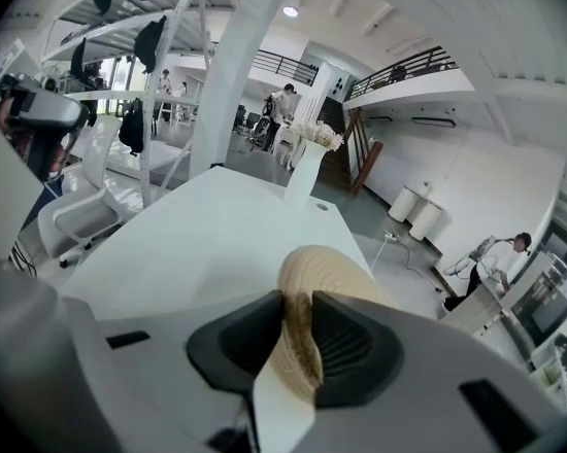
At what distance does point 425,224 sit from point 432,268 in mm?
805

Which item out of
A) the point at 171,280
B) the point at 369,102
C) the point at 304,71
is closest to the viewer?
the point at 171,280

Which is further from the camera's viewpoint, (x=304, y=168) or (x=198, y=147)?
(x=198, y=147)

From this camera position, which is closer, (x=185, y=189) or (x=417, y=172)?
(x=185, y=189)

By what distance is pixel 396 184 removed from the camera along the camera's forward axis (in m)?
3.230

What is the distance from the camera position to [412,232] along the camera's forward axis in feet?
7.720

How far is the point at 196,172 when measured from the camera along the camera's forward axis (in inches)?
44.15

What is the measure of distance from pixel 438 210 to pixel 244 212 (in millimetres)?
3214

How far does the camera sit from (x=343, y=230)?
54.4 cm

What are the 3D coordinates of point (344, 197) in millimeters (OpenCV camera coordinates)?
(1187, -566, 2840)

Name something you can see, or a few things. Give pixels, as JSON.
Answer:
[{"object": "wooden lid", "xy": [319, 272]}]

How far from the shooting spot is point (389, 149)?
3560 mm

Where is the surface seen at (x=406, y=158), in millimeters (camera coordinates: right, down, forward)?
(3008, -1663, 2942)

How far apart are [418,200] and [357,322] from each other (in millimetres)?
3741

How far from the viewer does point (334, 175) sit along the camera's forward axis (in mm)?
3524

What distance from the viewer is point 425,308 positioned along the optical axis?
133.8 cm

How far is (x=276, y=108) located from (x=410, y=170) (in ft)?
10.867

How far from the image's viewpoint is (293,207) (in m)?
0.562
